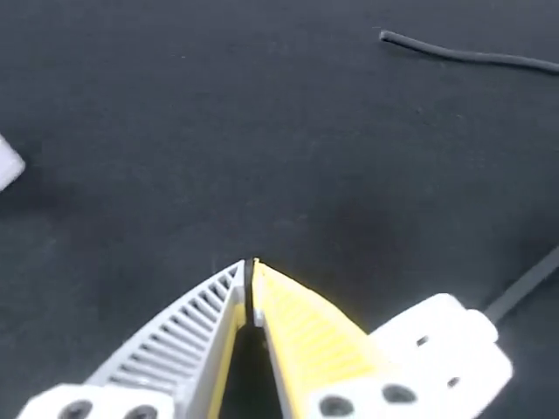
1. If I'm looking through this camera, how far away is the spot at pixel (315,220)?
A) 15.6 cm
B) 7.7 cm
A
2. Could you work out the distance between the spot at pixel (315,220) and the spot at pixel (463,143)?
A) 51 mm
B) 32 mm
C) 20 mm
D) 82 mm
D
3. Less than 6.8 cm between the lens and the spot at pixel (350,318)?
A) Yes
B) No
B
